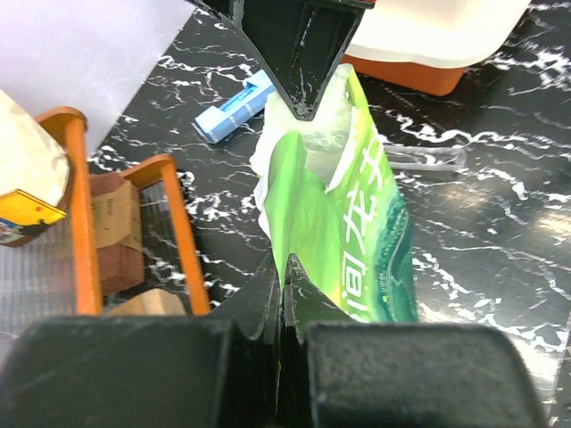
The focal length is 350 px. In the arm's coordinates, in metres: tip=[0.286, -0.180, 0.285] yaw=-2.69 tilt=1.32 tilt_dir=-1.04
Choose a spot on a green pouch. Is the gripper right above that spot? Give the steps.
Green pouch: at (343, 220)
Spot straight below the gripper: (282, 262)
Offset right in the image ≈ 0.022 m
Offset up in the image ≈ 0.041 m
Image right, in the arm's axes = (cos(yaw), sin(yaw)) = (cos(-2.69), sin(-2.69)) = (-0.900, -0.436)
Image up, in the arm's axes = (-sin(yaw), cos(yaw)) = (0.436, -0.900)
Move = offset right * image right + offset up * image up = 0.022 * (-0.900, -0.436) + 0.041 * (0.436, -0.900) = (-0.002, -0.046) m
New position = tip + move = (0.286, -0.180) + (-0.002, -0.046) = (0.284, -0.226) m
Distance to move = sqrt((-0.002)^2 + (-0.046)^2) = 0.046 m
Lined up (within 0.02 m)? 0.046 >= 0.02, so no
